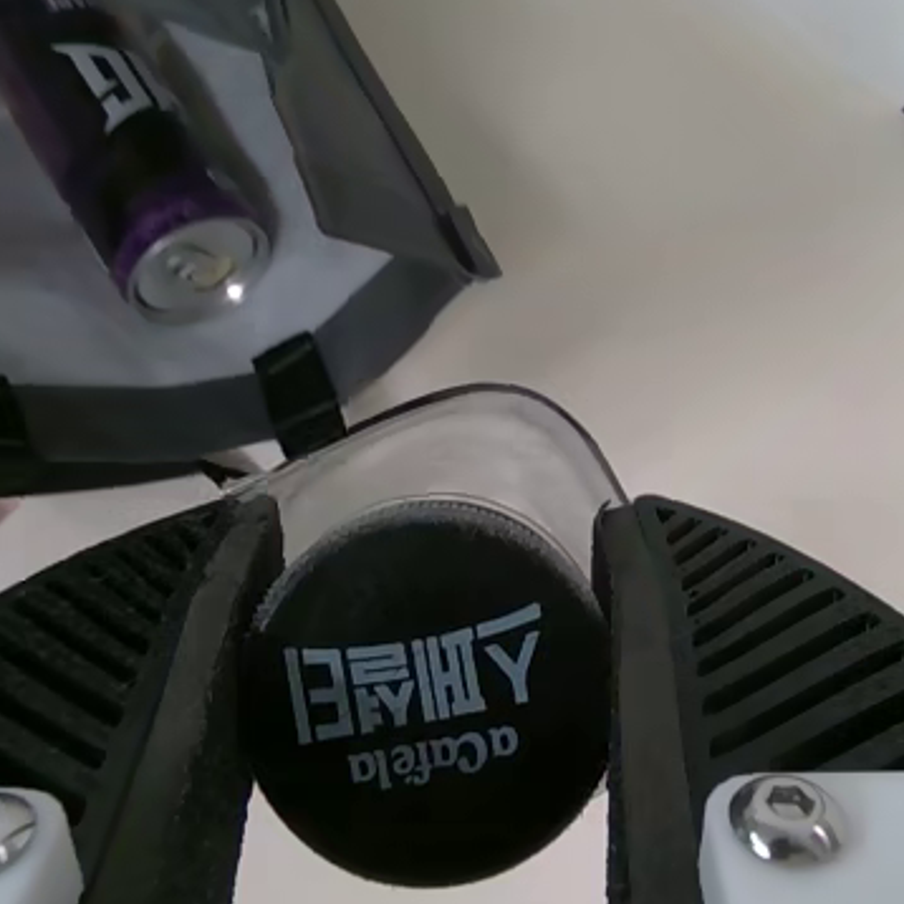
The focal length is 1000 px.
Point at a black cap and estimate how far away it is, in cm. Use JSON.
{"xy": [422, 667], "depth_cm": 9.8}
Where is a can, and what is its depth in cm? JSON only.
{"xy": [175, 233], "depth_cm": 33.3}
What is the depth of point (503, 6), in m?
0.455
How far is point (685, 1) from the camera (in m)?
0.461
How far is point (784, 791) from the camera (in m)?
0.065
